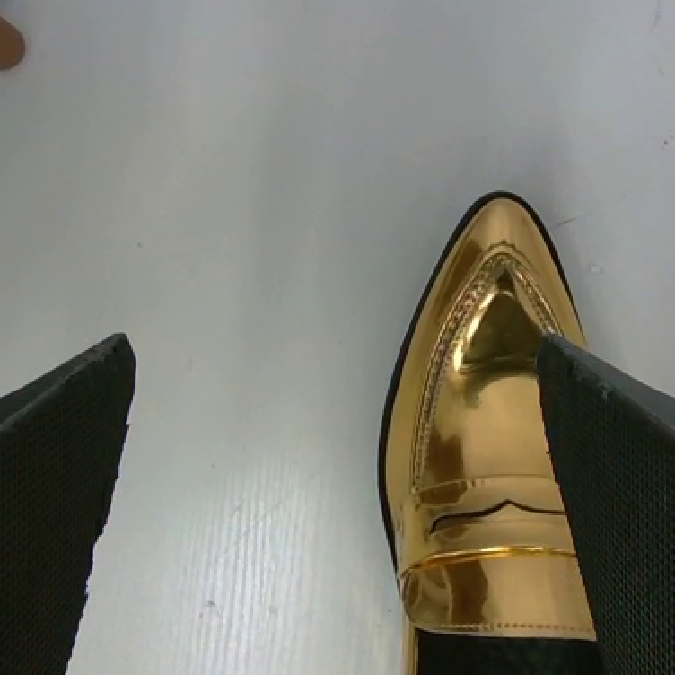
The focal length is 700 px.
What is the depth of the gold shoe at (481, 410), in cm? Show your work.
True span ≈ 17.4 cm
Edge pixels: (473, 208), (491, 637)
Span in pixels = √((491 − 473)² + (637 − 208)²) = 429 px
Distance from the camera = focal length × true span ÷ span in pixels = 700 × 17.4 ÷ 429 = 28.4 cm
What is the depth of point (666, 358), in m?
0.323
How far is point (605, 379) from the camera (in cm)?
11.6
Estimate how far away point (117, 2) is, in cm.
43.7
